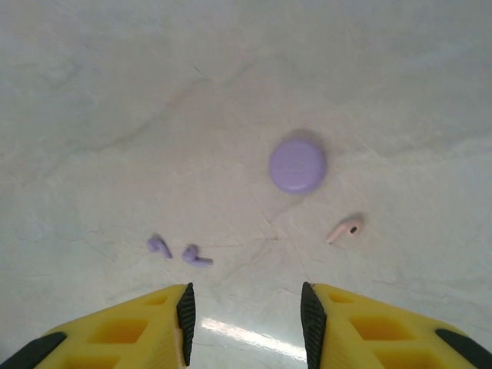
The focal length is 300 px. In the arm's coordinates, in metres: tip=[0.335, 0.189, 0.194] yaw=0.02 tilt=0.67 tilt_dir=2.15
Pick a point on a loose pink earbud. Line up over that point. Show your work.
Loose pink earbud: at (345, 229)
Where the gripper would land: (328, 243)
Gap right in the image ~ 0.014 m
Gap up in the image ~ 0.013 m
Image right, in the arm's axes = (cos(yaw), sin(yaw)) = (cos(0.02), sin(0.02)) = (1.000, 0.020)
Image up, in the arm's axes = (-sin(yaw), cos(yaw)) = (-0.020, 1.000)
Move = gap right * image right + gap up * image up = 0.014 * (1.000, 0.020) + 0.013 * (-0.020, 1.000) = (0.014, 0.013) m
Goal = tip + move = (0.335, 0.189) + (0.014, 0.013) = (0.349, 0.202) m
Distance to move = sqrt(0.014**2 + 0.013**2) = 0.019 m
Already lined up (within 0.02 m)? 0.019 < 0.02, so yes
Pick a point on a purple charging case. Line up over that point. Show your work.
Purple charging case: at (297, 164)
Where the gripper would land: (328, 243)
Gap right in the image ~ -0.020 m
Gap up in the image ~ 0.068 m
Image right, in the arm's axes = (cos(yaw), sin(yaw)) = (cos(0.02), sin(0.02)) = (1.000, 0.020)
Image up, in the arm's axes = (-sin(yaw), cos(yaw)) = (-0.020, 1.000)
Move = gap right * image right + gap up * image up = -0.020 * (1.000, 0.020) + 0.068 * (-0.020, 1.000) = (-0.021, 0.068) m
Goal = tip + move = (0.335, 0.189) + (-0.021, 0.068) = (0.314, 0.257) m
Distance to move = sqrt((-0.021)**2 + 0.068**2) = 0.071 m
Already lined up (within 0.02 m)? 0.071 >= 0.02, so no
